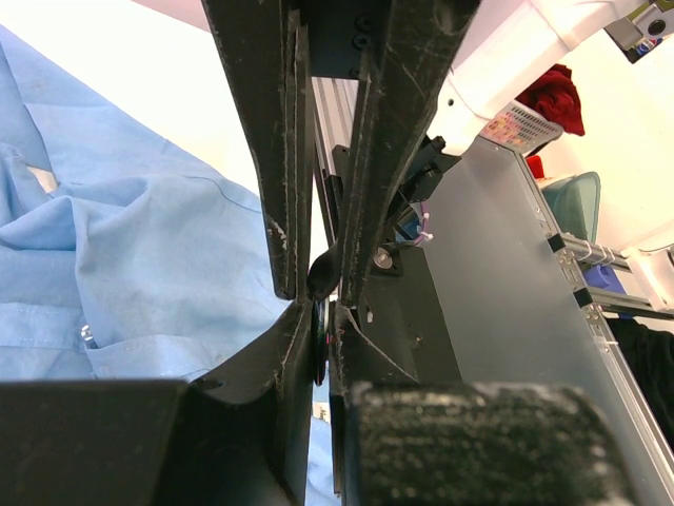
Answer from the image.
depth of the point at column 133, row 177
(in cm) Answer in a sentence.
In this image, the depth of the point at column 133, row 177 is roughly 29.5cm.
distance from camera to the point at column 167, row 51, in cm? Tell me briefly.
The point at column 167, row 51 sits 49.7cm from the camera.
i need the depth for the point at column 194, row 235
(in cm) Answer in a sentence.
Along the camera's viewing axis, the point at column 194, row 235 is 32.8cm out.
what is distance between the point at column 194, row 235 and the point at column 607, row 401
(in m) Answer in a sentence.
The real-world distance between the point at column 194, row 235 and the point at column 607, row 401 is approximately 0.666m.
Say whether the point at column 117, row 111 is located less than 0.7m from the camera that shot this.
Yes
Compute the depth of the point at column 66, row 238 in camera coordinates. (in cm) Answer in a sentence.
The point at column 66, row 238 lies at roughly 26.7cm from the camera.
